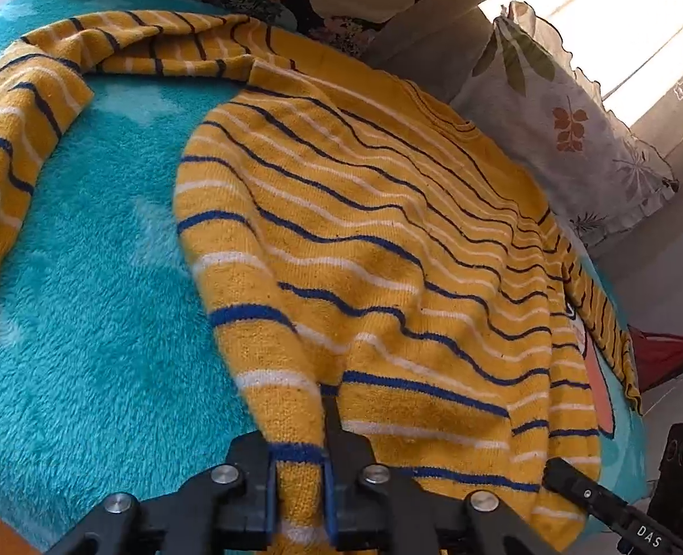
How much further from the lens than the spot at (150, 335) is the spot at (151, 94)? Answer in a sentence. The depth gap between the spot at (150, 335) and the farther spot at (151, 94) is 66 mm.
Between the spot at (327, 181) and the spot at (247, 247), which is further from where the shot was taken? Answer in a sentence. In this photo, of the spot at (247, 247) and the spot at (327, 181), the more distant one is the spot at (327, 181).
Where along the depth axis is the spot at (54, 185), counting from the camera? Answer in a sentence. The spot at (54, 185) lies at roughly 116 mm from the camera.
